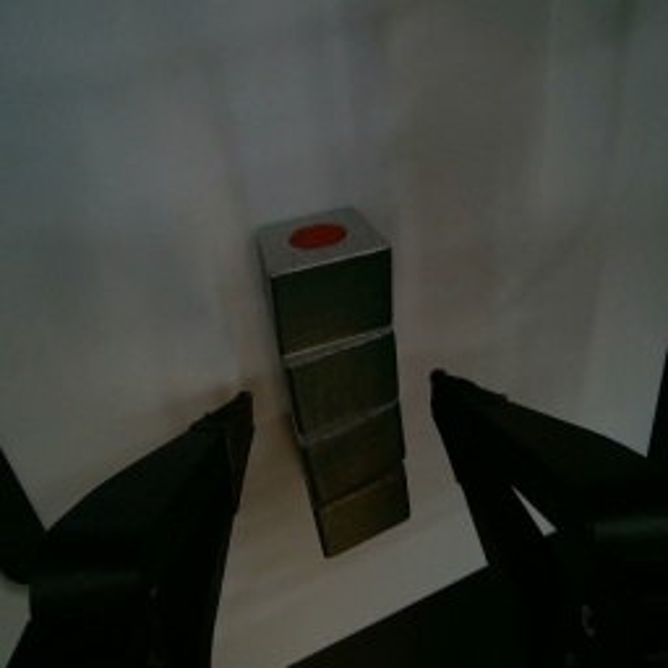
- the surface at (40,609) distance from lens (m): 0.068
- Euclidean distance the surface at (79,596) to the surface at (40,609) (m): 0.007
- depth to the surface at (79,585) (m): 0.068
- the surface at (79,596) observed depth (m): 0.068
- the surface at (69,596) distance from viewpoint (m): 0.068
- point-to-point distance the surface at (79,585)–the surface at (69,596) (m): 0.002
